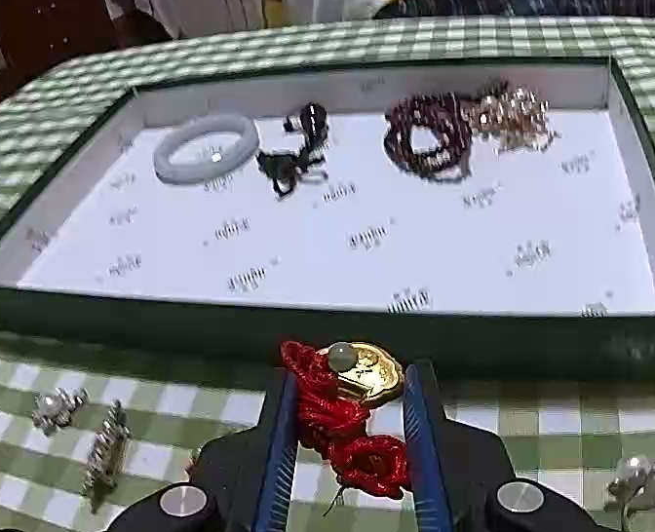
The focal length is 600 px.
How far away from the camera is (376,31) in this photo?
1.766 feet

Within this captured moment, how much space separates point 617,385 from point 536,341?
0.132 feet

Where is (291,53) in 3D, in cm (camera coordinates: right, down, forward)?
(-3.4, -19.8, 53.4)

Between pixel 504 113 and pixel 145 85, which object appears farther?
pixel 145 85

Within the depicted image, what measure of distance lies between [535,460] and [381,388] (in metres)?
0.088

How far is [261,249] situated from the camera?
29.0cm

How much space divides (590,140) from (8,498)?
336mm

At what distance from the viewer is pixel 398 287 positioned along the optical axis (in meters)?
0.252

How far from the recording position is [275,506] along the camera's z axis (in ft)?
0.267

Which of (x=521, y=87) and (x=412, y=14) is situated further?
(x=412, y=14)

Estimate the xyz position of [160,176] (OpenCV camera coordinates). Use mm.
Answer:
(-104, -54, 357)

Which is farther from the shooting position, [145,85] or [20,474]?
[145,85]

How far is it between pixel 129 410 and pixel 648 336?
19.6cm

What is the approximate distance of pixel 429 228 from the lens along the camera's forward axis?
0.908 feet

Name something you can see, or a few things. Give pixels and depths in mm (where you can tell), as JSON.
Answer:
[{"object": "pearl ring", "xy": [642, 487]}, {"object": "rhinestone clip", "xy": [108, 453], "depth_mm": 208}, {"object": "white bangle", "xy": [206, 151]}, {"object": "pearl brooch", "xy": [57, 409], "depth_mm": 230}]

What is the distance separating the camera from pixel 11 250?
303mm

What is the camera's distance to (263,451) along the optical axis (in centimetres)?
9.0

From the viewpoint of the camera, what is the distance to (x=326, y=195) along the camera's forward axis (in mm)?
313
